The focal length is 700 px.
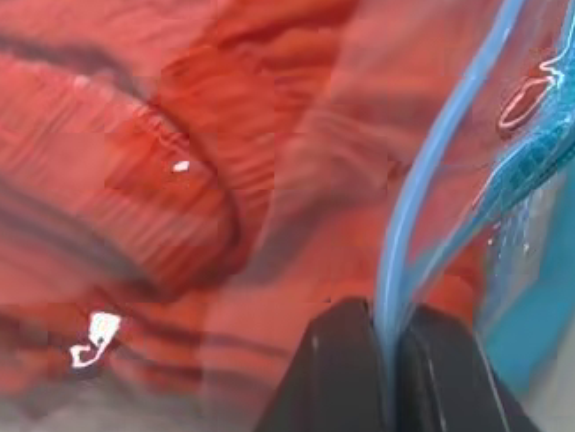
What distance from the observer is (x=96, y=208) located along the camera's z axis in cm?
15.5

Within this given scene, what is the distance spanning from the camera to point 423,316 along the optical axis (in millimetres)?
81

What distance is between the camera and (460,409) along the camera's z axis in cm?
6.6

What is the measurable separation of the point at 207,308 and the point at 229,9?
0.264 ft

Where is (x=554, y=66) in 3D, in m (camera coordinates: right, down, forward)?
(0.041, -0.023, 0.107)

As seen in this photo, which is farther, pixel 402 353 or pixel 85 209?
pixel 85 209

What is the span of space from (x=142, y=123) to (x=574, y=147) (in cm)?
9.9

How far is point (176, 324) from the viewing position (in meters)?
0.146

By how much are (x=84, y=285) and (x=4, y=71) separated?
0.060m

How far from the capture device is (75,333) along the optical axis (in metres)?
0.150

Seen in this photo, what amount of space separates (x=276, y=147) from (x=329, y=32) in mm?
37

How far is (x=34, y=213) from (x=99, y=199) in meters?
0.017

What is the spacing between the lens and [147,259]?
15.0cm

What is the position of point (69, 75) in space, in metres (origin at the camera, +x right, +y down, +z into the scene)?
(-0.053, -0.034, 0.176)

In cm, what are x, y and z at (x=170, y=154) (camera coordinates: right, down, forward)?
(-2.6, -1.3, 15.9)

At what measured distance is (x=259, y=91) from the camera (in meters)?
0.170

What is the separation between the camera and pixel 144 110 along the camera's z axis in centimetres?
16.6

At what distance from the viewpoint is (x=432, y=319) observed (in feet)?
0.265

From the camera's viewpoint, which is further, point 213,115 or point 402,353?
point 213,115
